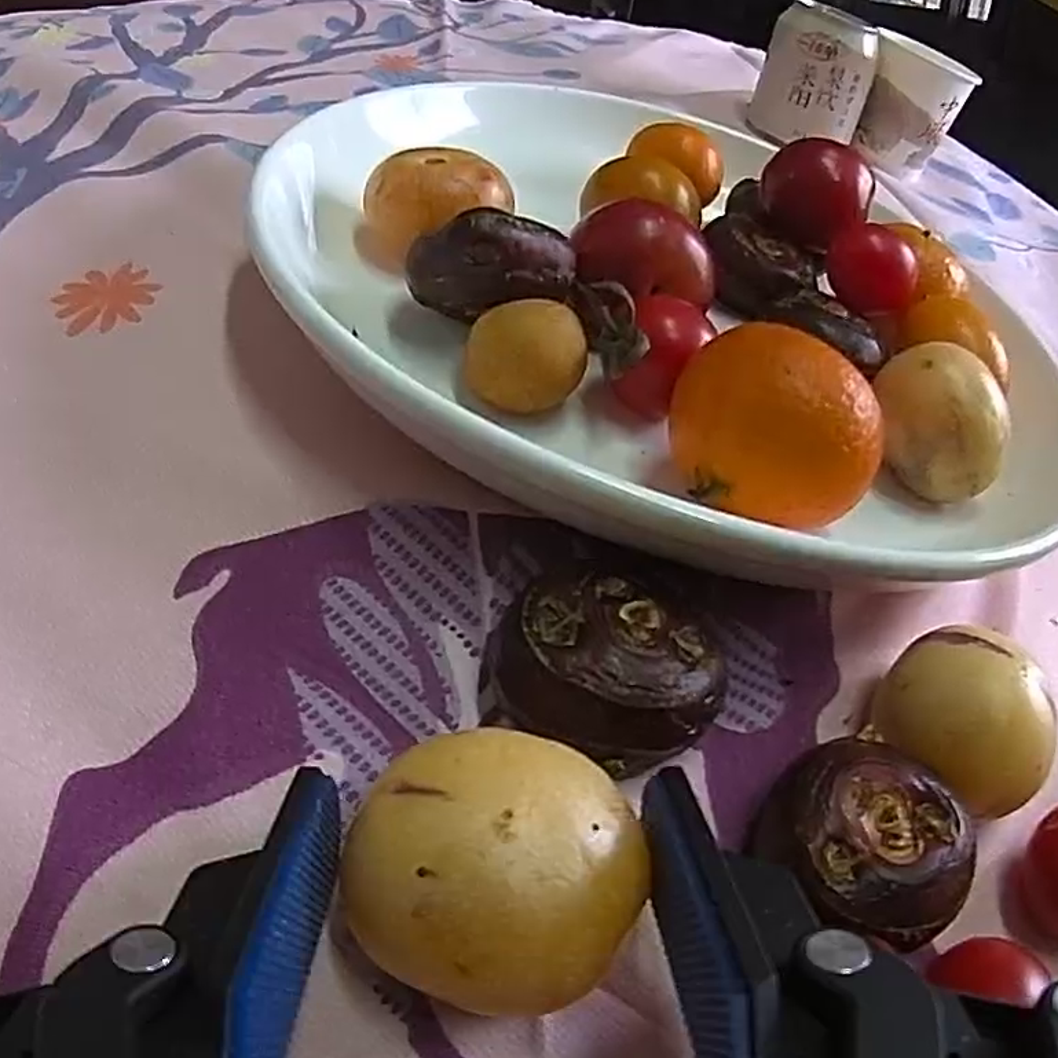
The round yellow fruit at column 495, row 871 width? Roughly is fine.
4 centimetres
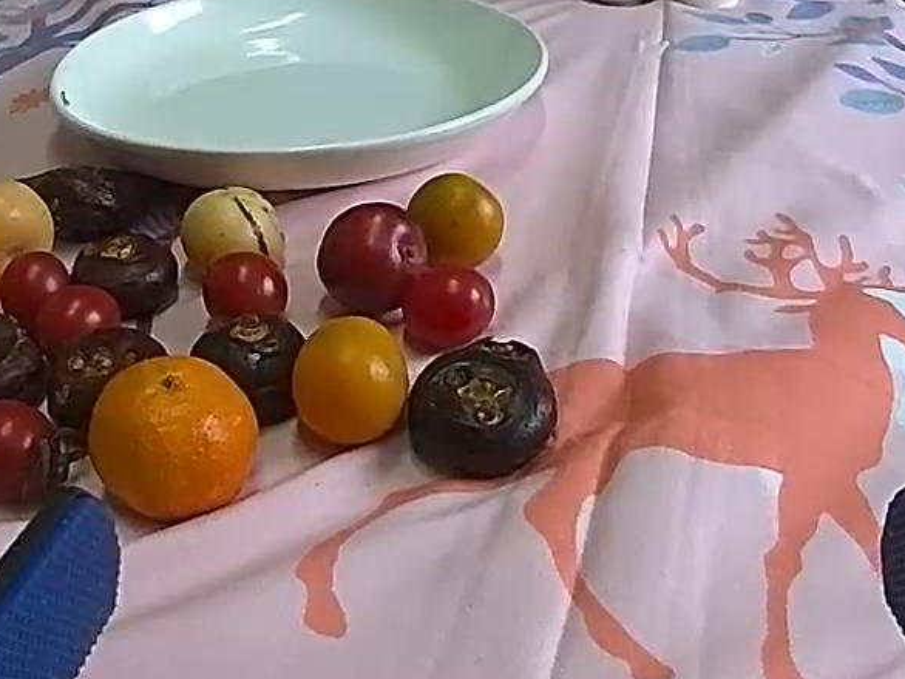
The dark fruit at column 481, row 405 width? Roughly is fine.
4 centimetres
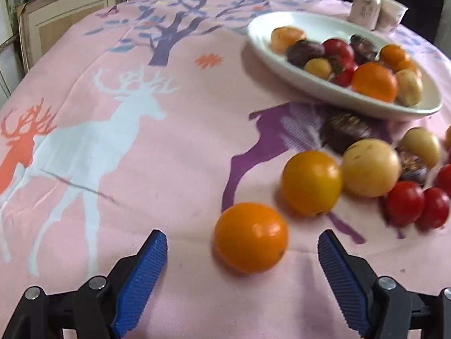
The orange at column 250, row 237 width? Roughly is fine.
4 centimetres
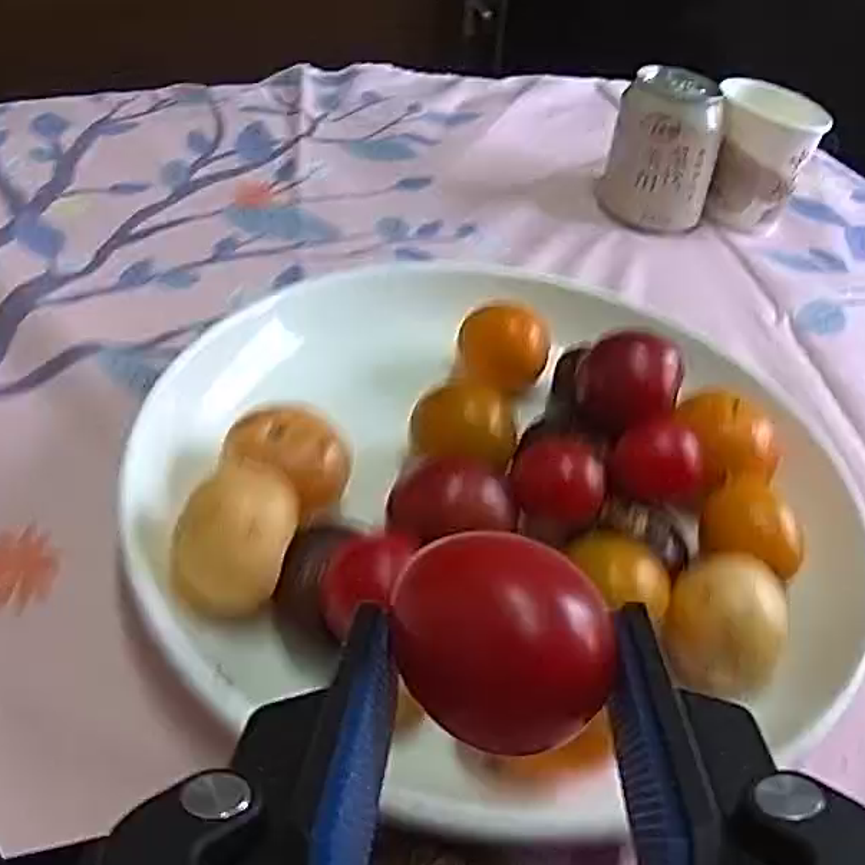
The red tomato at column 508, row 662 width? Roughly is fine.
3 centimetres
